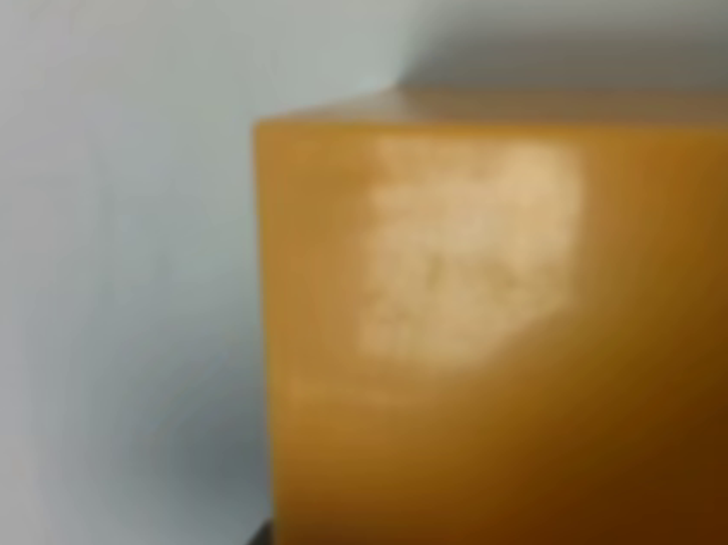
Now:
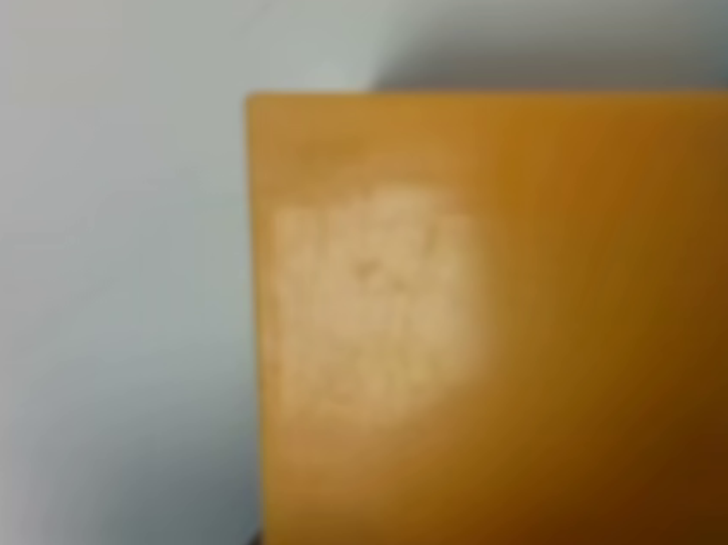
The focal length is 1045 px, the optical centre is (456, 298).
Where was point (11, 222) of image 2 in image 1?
out of view
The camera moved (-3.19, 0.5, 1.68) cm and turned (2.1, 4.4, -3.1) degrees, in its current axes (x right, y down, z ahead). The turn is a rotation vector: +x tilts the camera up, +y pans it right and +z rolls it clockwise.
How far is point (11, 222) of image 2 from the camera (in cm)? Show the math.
Same point in image 1: out of view, so can't triangulate
Depth: about 11.3 cm
